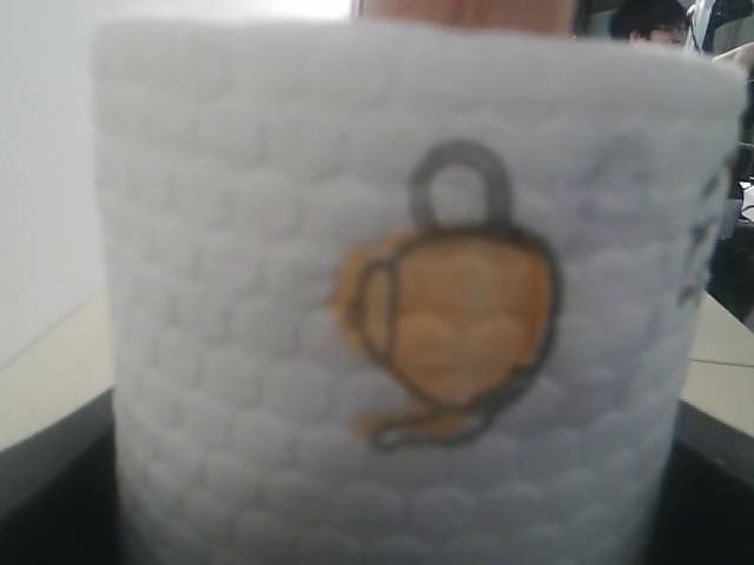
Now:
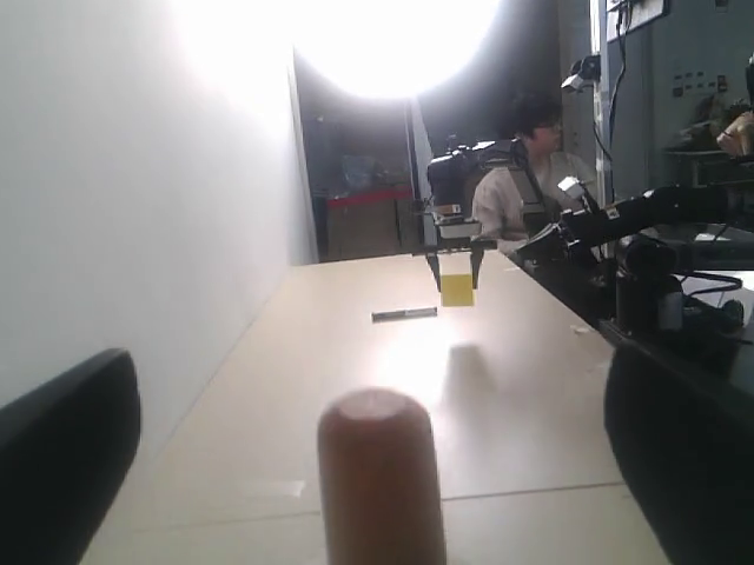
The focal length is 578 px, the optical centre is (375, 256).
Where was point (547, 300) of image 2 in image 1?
hidden
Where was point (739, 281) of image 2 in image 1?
out of view
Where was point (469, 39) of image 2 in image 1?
out of view
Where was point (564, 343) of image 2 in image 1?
hidden
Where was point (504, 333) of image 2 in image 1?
hidden
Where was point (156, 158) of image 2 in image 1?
out of view
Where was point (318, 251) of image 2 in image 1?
hidden
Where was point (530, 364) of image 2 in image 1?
hidden
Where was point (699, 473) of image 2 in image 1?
on the gripper
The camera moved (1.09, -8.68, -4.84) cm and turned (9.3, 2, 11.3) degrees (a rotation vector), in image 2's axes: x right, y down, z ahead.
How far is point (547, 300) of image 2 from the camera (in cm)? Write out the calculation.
Same point in image 1: hidden, so can't triangulate
Depth by eye ≈ 120.2 cm
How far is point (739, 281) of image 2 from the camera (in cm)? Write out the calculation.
Same point in image 1: out of view, so can't triangulate
Depth by eye ≈ 92.0 cm
